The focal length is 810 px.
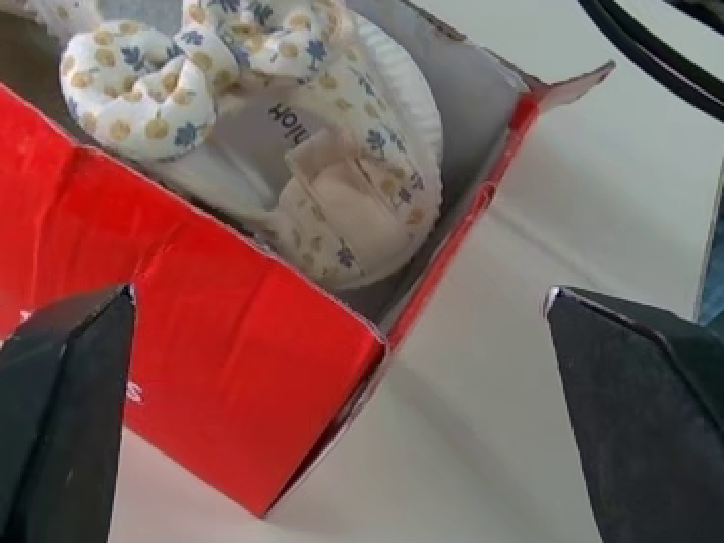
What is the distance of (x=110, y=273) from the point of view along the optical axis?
0.183 m

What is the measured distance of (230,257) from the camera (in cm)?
17.0

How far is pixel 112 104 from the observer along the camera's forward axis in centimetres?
17.3

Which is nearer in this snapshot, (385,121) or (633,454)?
(633,454)

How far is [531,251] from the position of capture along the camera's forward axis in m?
0.338

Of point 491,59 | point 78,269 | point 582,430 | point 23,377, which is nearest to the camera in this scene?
point 23,377

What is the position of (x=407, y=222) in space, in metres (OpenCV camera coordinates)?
(0.013, -0.014, 0.233)

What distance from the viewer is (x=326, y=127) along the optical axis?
222 mm

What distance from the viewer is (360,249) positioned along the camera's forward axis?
231 mm

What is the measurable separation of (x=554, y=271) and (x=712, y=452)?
26.9 centimetres

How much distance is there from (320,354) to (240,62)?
0.073 metres

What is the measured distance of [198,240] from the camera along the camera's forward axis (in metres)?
0.171

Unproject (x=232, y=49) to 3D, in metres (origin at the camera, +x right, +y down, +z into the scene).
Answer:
(-0.031, -0.053, 0.189)

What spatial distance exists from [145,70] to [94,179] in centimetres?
3.0

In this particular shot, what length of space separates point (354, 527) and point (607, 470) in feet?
0.452

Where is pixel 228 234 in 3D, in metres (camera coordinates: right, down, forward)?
(-0.028, -0.008, 0.168)

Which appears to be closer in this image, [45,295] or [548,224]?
[45,295]

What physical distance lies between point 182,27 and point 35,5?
50 mm

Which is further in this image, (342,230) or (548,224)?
(548,224)

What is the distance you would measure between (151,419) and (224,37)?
0.098m

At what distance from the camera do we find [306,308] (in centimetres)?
17.0

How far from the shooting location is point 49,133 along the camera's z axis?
16.9 centimetres

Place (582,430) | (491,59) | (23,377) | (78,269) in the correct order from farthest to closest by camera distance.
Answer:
(491,59) → (78,269) → (582,430) → (23,377)
